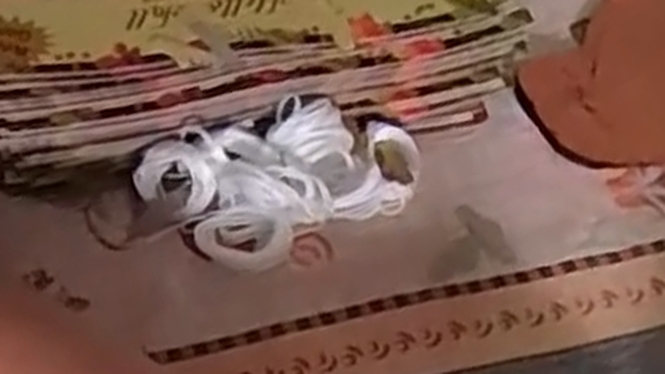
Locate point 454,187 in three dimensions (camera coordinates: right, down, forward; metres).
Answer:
(0.047, 0.000, 0.420)

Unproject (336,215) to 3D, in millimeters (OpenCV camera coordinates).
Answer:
(1, 11, 400)

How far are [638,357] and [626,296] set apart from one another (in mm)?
24

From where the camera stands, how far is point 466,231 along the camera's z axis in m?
0.41

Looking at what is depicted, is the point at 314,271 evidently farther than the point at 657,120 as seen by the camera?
No

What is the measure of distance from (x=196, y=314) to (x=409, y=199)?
9.2 cm

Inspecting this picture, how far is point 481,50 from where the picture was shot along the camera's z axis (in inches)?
15.80

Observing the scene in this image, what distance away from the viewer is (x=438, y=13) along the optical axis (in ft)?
1.29

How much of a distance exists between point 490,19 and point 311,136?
7.9 centimetres

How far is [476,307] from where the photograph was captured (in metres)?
0.39

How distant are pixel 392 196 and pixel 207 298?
0.08m

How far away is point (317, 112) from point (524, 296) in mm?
101

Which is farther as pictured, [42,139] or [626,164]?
[626,164]

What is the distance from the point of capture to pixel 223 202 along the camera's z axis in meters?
0.40

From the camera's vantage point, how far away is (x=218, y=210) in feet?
1.29

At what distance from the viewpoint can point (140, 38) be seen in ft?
1.24

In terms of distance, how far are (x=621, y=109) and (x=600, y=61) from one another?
0.03 metres

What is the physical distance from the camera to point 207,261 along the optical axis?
392 millimetres

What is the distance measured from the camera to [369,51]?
15.33 inches

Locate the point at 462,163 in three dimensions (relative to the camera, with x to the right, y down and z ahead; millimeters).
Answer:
(51, -10, 427)

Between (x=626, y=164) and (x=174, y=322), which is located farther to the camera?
(x=626, y=164)
